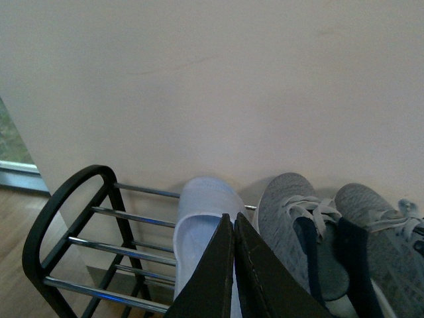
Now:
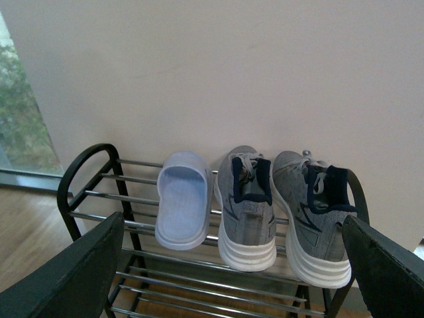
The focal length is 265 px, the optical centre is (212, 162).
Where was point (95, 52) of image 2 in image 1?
[49, 39]
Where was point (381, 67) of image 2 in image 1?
out of view
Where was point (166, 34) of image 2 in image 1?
[147, 10]
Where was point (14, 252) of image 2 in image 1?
out of view
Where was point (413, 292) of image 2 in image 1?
on the gripper
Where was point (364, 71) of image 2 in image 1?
out of view
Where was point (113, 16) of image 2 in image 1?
out of view
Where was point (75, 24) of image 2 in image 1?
out of view
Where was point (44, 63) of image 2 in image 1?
out of view
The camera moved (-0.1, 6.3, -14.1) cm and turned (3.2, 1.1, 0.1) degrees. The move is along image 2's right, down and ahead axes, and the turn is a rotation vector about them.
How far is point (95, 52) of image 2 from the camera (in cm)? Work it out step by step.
Same point in image 1: (49, 39)
Lens distortion: small
With the camera's turn undone = (49, 39) rotated by (-3.2, -1.1, -0.1) degrees = (46, 55)
Shift in x = 46 - 95 = -49 px
Pixels from centre = 46 - 212 = -166 px
Depth = (focal length · move right - pixels from centre · move ahead) / shift = (265 · (-0.1) - (-166) · (-14.1)) / (-49) = (-26.5 - 2340.6) / (-49) = -2367.1 / (-49) = 48.3 cm
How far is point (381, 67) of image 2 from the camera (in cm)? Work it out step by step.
Same point in image 1: out of view, so can't triangulate
Depth by eye ≈ 41.5 cm
